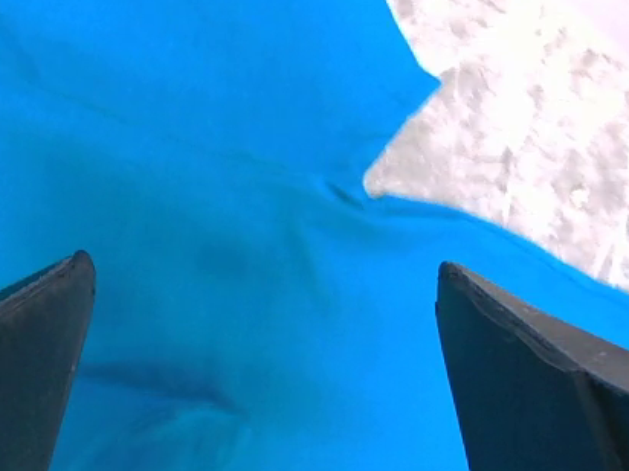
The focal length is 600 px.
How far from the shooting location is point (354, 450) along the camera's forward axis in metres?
0.288

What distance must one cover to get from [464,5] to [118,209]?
203mm

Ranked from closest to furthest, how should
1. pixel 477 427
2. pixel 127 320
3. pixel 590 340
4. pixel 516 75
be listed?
pixel 590 340 < pixel 477 427 < pixel 127 320 < pixel 516 75

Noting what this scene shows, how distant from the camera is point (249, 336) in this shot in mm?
257

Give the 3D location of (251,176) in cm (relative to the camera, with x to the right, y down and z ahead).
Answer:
(-2.7, -2.5, 25.2)

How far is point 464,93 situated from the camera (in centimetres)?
30.7

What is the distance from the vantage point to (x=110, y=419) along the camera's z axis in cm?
23.1

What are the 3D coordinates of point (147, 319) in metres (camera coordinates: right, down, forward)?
(-0.066, 0.033, 0.235)

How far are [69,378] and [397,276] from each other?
18.5 cm

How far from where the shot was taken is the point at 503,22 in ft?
1.038

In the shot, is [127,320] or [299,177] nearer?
[127,320]

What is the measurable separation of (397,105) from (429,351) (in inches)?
4.85

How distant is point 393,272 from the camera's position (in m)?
0.291

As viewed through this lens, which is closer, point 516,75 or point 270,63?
point 270,63

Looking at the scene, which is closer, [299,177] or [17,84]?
[17,84]

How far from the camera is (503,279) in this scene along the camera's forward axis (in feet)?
1.069

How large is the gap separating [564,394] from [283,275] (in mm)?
186

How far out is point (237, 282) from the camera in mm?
253

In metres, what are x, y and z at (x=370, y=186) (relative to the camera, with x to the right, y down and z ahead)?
(0.026, -0.023, 0.283)

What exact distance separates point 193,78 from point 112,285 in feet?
0.289

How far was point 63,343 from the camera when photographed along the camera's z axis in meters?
0.129

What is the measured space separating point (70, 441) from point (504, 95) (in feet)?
0.868

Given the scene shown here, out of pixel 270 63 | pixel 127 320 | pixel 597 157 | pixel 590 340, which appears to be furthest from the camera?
pixel 597 157
